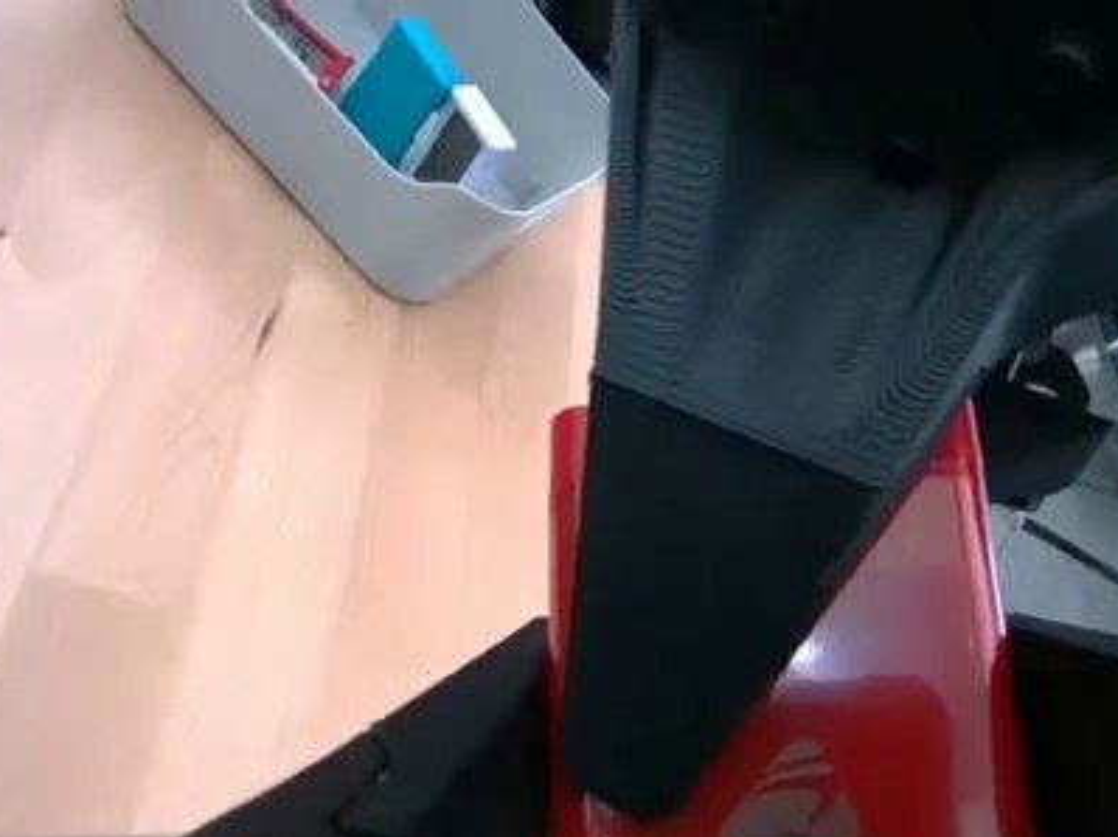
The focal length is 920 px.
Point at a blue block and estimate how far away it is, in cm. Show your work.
Pixel: (403, 85)
Endpoints: (368, 61), (429, 111)
Apparent size = sqrt((429 - 368)^2 + (111 - 61)^2) = 79 px
Actual size ≈ 3.6 cm
Depth = focal length * actual size / apparent size = 920 * 3.6 / 79 = 41.9 cm
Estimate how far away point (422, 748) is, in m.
0.071
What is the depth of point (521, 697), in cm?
8.2
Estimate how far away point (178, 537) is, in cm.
30.7
